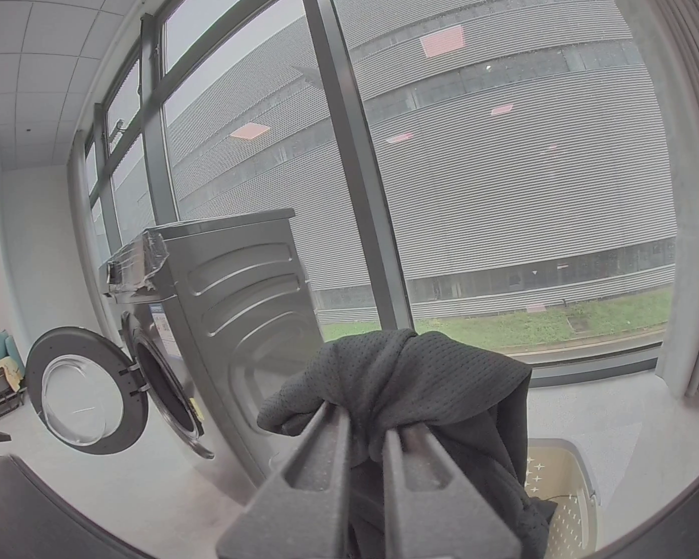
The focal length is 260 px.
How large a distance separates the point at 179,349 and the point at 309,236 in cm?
80.3

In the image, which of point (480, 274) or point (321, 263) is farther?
point (321, 263)

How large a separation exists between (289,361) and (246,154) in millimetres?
1073

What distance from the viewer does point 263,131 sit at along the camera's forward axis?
110.7 cm

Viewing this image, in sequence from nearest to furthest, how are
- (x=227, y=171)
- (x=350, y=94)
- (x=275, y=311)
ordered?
(x=275, y=311) → (x=350, y=94) → (x=227, y=171)

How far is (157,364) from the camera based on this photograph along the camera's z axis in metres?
0.713

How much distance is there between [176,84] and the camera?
51.00 inches

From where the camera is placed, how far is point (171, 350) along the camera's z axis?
0.431 meters

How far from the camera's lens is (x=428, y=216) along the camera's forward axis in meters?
0.889

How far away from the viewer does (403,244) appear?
96.9 cm

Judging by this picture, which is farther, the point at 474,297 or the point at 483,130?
the point at 474,297

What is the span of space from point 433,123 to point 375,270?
21.97 inches

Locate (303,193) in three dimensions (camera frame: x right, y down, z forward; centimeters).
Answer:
(-20.3, -37.5, 108.9)

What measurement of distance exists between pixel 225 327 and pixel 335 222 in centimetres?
67.7

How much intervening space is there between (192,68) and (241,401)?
76.19 inches

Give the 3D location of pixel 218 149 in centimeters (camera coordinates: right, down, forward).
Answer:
(-75.7, -72.0, 127.6)

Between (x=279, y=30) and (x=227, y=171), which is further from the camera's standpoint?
(x=227, y=171)

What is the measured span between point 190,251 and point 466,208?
82.1 centimetres

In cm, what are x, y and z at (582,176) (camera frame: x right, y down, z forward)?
(75.6, -31.6, 60.9)

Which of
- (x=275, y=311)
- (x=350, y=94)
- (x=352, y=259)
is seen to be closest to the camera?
(x=275, y=311)

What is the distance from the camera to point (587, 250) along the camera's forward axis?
675mm

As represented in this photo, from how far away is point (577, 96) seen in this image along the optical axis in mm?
524

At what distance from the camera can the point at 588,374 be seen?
729 millimetres
